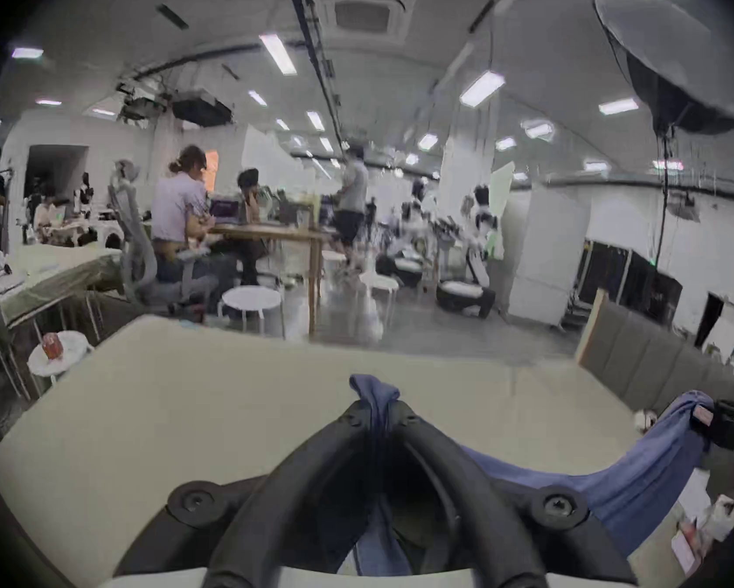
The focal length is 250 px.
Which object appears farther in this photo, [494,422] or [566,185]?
[566,185]

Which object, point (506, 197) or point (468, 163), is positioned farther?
point (468, 163)

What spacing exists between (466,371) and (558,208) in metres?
2.898

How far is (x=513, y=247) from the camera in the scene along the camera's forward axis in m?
2.822

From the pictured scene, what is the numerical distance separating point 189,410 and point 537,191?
3501 mm

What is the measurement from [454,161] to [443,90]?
1719 mm

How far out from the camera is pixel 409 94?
4.923m

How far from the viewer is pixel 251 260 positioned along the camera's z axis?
213.4cm

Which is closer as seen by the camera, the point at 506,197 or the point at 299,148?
the point at 506,197

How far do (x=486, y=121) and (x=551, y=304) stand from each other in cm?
461.1

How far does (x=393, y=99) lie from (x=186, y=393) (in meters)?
7.074

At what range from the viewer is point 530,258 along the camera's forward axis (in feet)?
8.636

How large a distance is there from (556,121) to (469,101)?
3573mm

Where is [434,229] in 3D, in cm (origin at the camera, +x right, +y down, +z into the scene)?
(91.9, -89.1, 326.6)

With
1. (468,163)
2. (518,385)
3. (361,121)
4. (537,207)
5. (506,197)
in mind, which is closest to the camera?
(518,385)

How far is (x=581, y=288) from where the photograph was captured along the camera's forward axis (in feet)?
10.825

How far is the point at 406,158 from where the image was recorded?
6179mm

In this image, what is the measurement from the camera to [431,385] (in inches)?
28.39

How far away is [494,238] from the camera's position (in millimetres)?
3036

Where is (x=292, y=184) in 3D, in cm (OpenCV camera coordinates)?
(-203.9, -294.8, 616.1)

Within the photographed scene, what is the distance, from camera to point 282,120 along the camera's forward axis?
539.2 centimetres

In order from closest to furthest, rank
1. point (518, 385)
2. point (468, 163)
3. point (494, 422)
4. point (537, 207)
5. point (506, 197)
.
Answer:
point (494, 422) < point (518, 385) < point (537, 207) < point (506, 197) < point (468, 163)

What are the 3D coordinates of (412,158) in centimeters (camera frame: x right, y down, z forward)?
(120.9, -376.3, 616.6)
